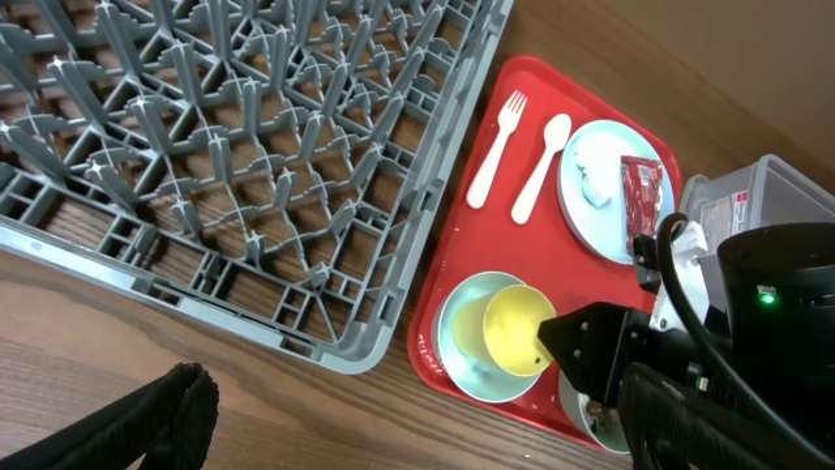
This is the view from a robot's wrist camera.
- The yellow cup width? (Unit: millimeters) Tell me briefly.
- 71 mm wide.
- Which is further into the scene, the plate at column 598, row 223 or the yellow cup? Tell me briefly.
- Farther: the plate
